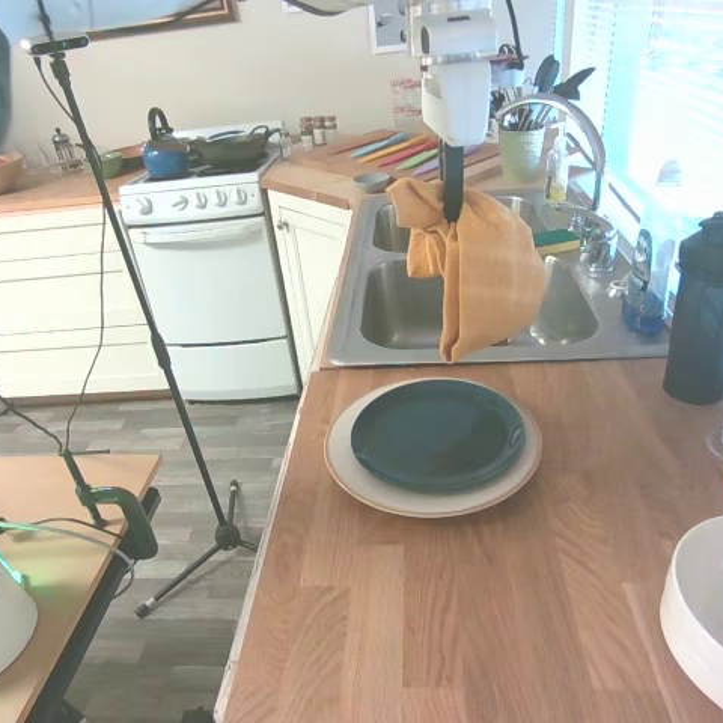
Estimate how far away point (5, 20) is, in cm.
41.2
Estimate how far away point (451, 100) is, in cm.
54.6
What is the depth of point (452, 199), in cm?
67.7
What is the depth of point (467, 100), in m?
0.546
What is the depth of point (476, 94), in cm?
54.4
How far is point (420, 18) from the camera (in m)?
0.572
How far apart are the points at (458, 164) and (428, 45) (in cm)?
13.7
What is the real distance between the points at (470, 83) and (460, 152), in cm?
10.6
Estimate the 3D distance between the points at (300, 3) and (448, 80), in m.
0.197
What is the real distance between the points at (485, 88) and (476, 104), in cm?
1.6
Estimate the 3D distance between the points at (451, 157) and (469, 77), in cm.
11.2
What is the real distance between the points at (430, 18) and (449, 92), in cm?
8.6
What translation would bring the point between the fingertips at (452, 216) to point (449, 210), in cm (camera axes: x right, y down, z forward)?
-0.6, -0.4, -1.3
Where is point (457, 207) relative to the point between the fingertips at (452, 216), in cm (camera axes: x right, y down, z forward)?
0.3, -0.7, -1.5
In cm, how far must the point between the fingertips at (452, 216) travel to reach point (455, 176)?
5.2
